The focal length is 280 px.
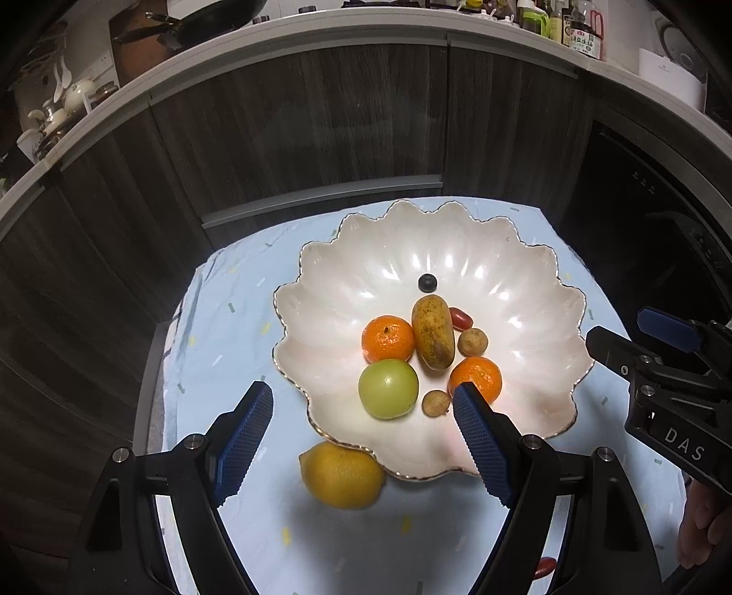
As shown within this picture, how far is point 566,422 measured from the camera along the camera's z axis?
0.151 m

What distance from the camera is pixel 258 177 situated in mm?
521

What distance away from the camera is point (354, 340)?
0.274 metres

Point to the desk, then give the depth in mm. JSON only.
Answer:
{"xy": [219, 320], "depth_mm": 303}

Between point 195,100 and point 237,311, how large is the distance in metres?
0.434

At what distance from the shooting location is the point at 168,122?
1.176 feet

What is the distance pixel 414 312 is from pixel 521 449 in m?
0.182

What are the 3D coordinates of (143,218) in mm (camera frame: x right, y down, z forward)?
(-543, -234, 510)

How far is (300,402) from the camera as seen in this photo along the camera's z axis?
24.4cm

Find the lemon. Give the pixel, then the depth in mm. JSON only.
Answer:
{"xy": [341, 473], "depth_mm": 163}

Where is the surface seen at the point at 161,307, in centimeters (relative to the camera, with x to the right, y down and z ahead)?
(-67.4, -1.7, 76.6)

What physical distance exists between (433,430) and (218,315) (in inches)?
10.56

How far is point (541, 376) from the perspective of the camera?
0.216 m

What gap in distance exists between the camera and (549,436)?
15.1cm

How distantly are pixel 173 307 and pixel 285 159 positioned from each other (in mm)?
618

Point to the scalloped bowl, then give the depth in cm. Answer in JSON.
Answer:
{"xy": [526, 293], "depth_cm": 26.4}

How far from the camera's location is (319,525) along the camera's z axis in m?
0.177

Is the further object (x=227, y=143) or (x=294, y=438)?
(x=227, y=143)

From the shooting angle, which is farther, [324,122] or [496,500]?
[324,122]

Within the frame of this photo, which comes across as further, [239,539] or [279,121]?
[279,121]
